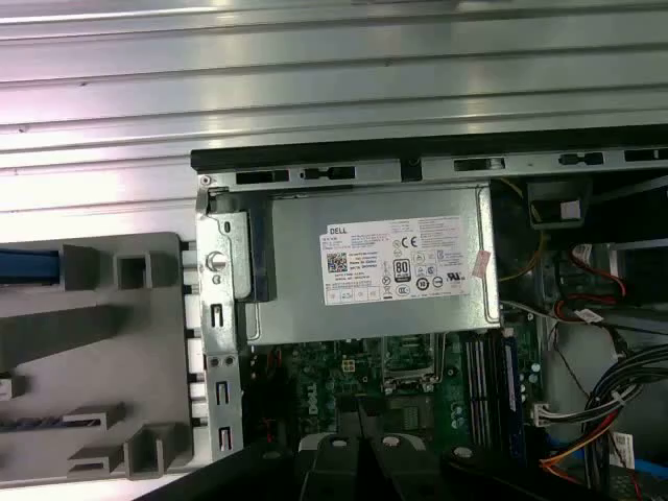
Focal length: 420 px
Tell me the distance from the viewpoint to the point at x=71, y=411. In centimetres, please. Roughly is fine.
36 centimetres.
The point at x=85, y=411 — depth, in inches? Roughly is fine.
14 inches.
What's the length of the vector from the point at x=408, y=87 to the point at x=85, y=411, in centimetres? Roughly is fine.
40 centimetres.
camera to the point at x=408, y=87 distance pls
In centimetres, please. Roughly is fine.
38 centimetres.
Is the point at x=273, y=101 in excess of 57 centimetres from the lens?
No.
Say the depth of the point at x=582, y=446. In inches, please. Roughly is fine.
12 inches.
